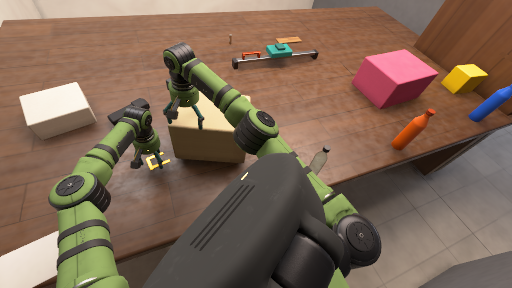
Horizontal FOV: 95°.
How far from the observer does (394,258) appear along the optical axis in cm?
155.2

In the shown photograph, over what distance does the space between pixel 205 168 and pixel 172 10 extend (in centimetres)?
292.5

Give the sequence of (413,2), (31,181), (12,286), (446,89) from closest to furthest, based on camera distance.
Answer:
(12,286) < (31,181) < (446,89) < (413,2)

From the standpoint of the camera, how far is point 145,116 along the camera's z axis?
2.258 ft

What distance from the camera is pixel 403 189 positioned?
6.246 feet

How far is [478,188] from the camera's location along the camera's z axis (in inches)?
79.40

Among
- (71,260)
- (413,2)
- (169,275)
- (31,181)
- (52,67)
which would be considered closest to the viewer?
(169,275)

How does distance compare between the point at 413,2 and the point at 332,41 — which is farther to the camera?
the point at 413,2

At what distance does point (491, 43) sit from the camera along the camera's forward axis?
1.43 m

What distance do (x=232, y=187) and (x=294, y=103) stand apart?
107.3 cm

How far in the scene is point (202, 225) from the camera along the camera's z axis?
0.644ft

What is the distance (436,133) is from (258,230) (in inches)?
57.52

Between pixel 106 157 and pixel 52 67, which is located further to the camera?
pixel 52 67

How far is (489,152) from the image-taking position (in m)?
2.32

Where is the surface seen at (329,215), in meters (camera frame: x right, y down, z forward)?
(0.140, 0.136, 0.444)

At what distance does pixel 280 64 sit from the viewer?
57.10 inches

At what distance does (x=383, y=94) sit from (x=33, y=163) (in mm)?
1579

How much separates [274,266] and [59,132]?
110.9 cm

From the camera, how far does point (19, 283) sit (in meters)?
0.63

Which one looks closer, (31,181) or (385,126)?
(31,181)

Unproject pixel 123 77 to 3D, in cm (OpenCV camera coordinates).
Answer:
(-67.3, -33.8, 118.7)

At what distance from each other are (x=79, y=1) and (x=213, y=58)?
2.36 m

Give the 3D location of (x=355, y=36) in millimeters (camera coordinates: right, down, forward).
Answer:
(778, -841, 1830)
